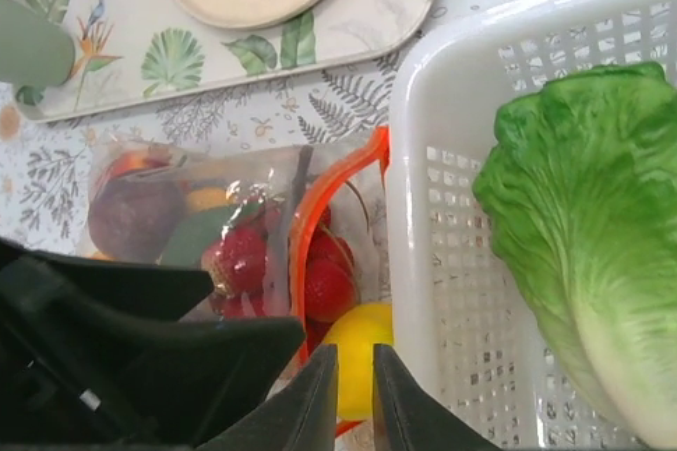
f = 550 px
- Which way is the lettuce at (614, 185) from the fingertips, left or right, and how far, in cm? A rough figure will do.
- right by 10 cm
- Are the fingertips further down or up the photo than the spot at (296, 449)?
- up
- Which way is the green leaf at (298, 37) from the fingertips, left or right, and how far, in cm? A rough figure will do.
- left by 5 cm
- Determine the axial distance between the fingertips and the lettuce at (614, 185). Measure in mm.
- 85 mm
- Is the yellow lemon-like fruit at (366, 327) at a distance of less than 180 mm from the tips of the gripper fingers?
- yep
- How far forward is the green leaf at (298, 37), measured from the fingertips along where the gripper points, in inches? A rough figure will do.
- 12 in
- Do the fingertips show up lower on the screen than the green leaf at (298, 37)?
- yep
